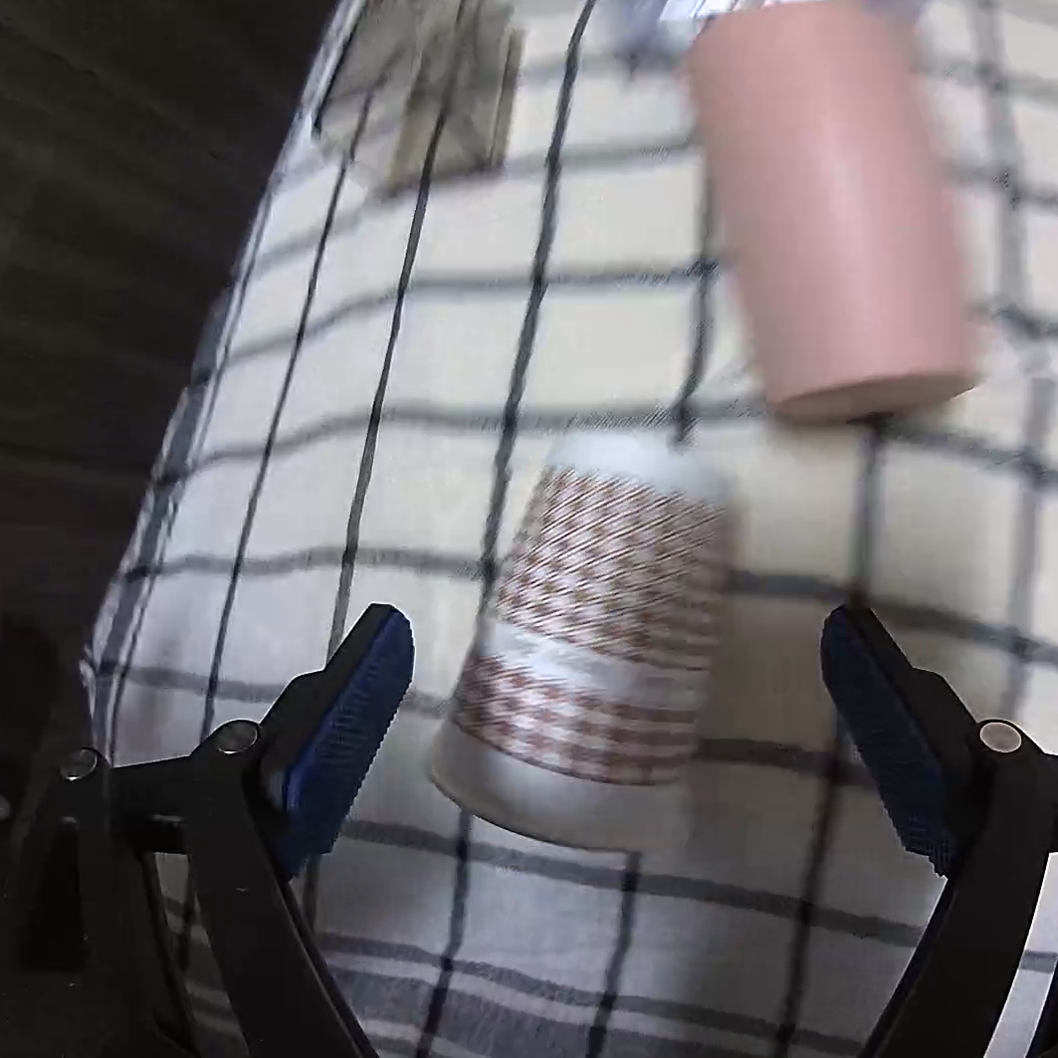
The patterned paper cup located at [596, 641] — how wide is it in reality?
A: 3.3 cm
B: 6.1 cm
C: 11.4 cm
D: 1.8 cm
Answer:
B
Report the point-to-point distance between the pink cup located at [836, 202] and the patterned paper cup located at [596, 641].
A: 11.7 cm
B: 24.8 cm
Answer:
A
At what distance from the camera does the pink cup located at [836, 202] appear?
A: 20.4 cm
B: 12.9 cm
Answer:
B
